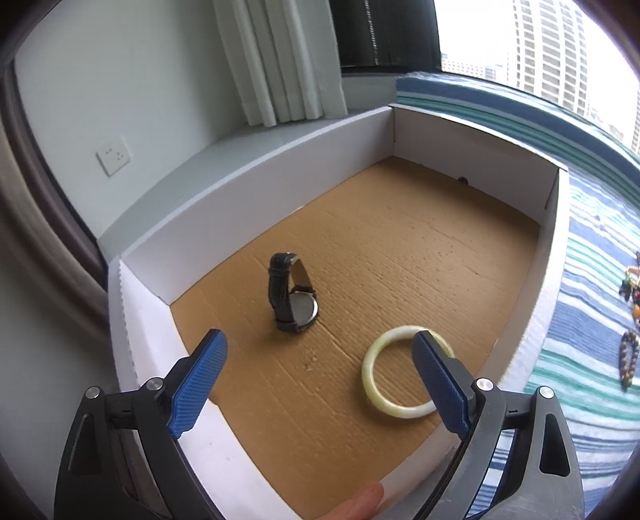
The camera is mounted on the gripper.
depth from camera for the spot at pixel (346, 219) The camera is 31.0 cm from the spot at pixel (346, 219).
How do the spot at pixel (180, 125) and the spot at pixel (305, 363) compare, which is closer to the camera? That's the spot at pixel (305, 363).
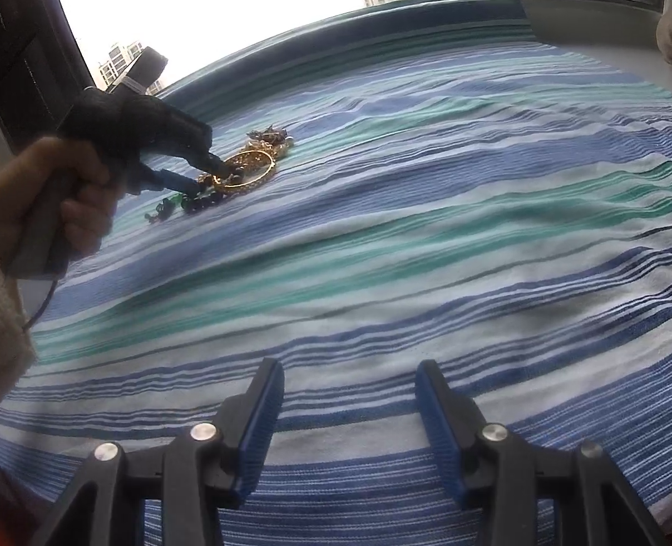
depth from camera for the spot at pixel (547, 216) The camera is 16.2 cm from the spot at pixel (547, 216).
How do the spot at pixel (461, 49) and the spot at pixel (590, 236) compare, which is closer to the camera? That's the spot at pixel (590, 236).
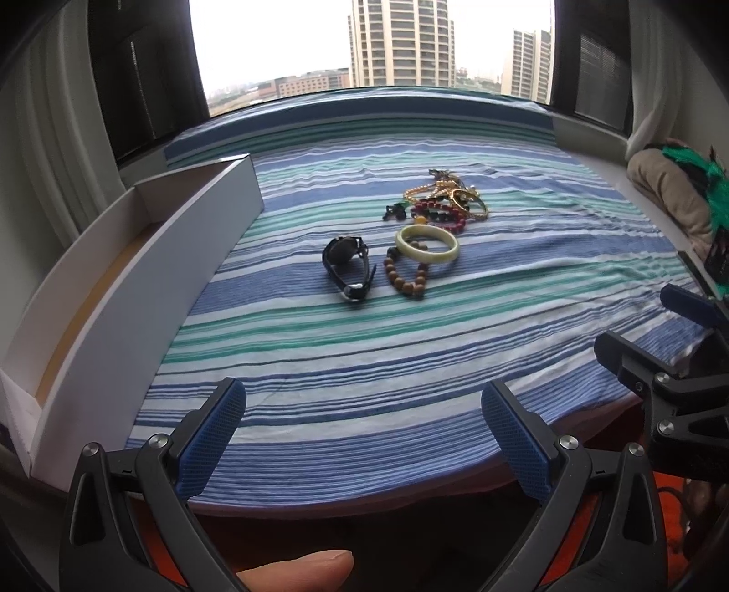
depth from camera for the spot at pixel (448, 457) The camera is 17.6 cm from the spot at pixel (448, 457).
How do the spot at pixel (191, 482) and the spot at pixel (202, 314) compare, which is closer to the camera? That's the spot at pixel (191, 482).
